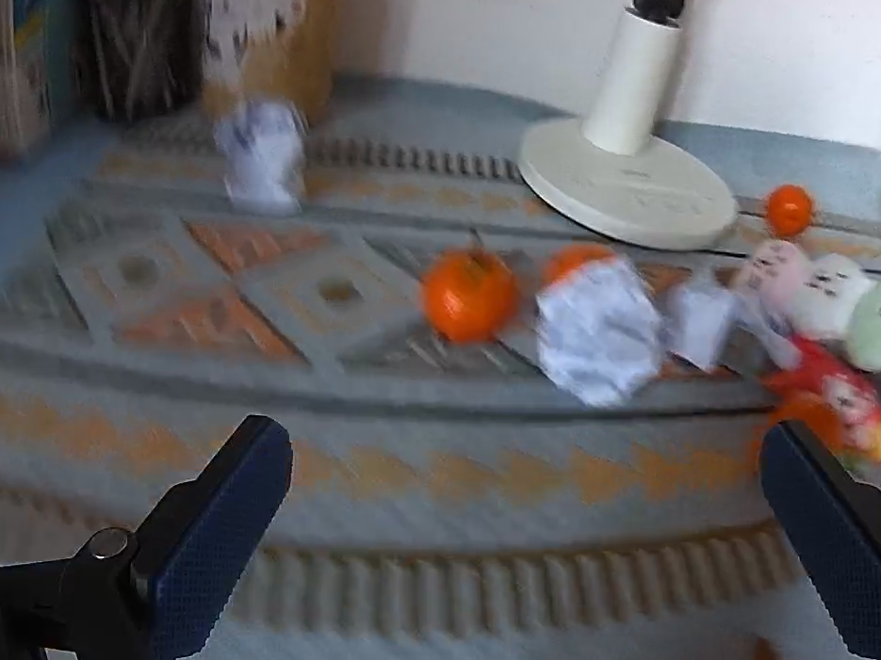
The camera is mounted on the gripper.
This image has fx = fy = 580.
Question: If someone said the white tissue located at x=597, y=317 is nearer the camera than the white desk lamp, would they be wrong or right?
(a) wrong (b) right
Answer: b

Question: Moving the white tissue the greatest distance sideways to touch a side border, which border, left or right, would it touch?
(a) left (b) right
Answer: a

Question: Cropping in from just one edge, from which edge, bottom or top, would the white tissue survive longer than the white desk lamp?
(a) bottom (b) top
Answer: b

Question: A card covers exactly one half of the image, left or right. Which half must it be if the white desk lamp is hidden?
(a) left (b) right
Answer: b

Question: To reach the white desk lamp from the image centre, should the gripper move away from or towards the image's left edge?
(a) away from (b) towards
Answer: a

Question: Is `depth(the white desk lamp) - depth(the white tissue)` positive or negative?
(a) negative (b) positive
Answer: b

